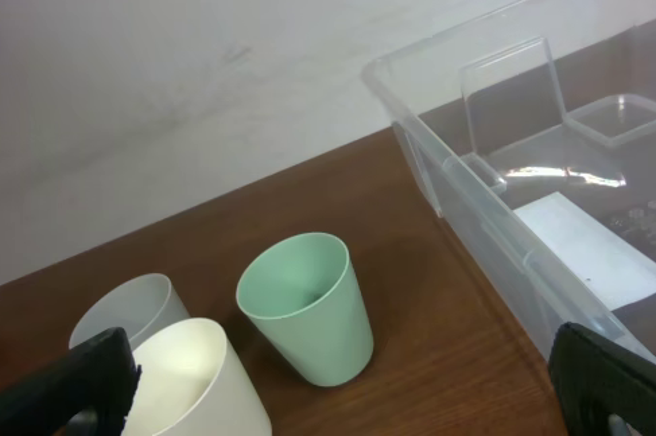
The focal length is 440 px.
Question: Suppose the green cup at (317, 334) is centered in the frame; which way should the camera turn to center the white cup at (179, 390) instead, right or left?
Answer: Left.

Question: To shift a digital zoom from framing the white cup at (179, 390) to framing the green cup at (317, 334), which horizontal direction must the view pan in the image, left or right?
Answer: Right.

